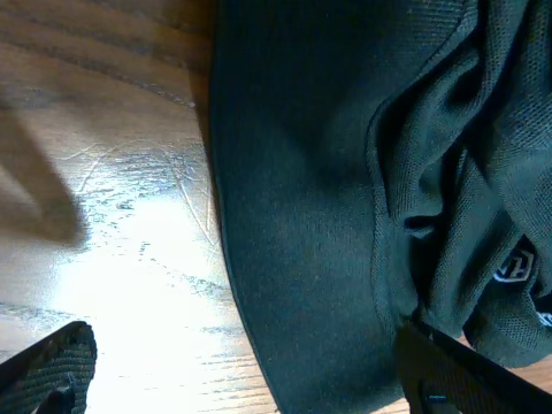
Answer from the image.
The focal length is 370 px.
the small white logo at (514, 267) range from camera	0.141 m
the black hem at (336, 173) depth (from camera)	0.122 m
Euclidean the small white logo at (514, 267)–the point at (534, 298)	0.017 m
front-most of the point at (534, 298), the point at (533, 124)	The point at (533, 124)
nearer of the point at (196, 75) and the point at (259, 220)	The point at (196, 75)
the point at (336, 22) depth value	0.102 m
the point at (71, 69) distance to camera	0.090 m
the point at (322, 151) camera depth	0.117 m
